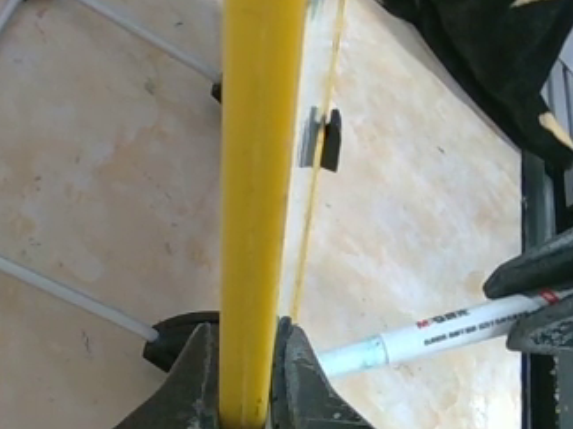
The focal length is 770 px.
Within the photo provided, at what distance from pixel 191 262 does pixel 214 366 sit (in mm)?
186

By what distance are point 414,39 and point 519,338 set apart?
1.412ft

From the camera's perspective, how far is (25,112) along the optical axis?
29.1 cm

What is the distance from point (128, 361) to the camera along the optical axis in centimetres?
26.3

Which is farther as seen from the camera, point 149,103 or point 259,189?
point 149,103

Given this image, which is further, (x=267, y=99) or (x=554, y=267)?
(x=554, y=267)

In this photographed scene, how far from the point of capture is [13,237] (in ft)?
0.845

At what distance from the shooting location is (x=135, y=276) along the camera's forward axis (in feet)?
0.934

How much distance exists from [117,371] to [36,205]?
0.219 ft

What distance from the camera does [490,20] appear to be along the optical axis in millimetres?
583

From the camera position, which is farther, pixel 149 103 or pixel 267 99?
pixel 149 103

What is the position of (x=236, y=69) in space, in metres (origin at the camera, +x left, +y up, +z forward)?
(0.005, 0.013, 0.070)

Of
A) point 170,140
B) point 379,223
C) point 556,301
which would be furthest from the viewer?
point 379,223

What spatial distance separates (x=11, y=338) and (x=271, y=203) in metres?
0.183

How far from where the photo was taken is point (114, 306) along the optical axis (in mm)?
270

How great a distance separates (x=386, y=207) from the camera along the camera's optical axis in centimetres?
43.9

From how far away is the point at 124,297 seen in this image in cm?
27.6

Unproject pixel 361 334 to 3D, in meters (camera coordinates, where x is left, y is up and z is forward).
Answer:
(-0.035, -0.057, 0.361)

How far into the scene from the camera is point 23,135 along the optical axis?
28.4 centimetres

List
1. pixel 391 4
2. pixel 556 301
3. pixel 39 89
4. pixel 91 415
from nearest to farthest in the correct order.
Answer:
pixel 556 301, pixel 91 415, pixel 39 89, pixel 391 4

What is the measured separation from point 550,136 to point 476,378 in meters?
0.295

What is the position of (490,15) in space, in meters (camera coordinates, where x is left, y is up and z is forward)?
(-0.150, 0.148, 0.581)

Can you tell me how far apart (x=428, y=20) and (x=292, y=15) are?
22.46 inches
